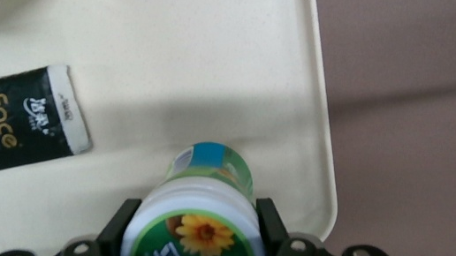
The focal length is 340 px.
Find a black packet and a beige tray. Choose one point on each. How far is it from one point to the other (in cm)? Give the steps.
Black packet: pixel (12, 117), depth ≈ 19.1 cm
Beige tray: pixel (201, 14), depth ≈ 20.4 cm
Gap in the image plane ≈ 12.2 cm
Depth gap = 20.4 − 19.1 = 1.3 cm
Total distance = √(gap in the image plane² + depth gap²) = √(12.2² + 1.3²) = 12.3 cm
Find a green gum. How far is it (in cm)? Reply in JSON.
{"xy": [195, 240], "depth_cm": 12.1}
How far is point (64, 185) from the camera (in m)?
0.229
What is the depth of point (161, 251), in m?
0.122
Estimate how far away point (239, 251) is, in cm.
12.1
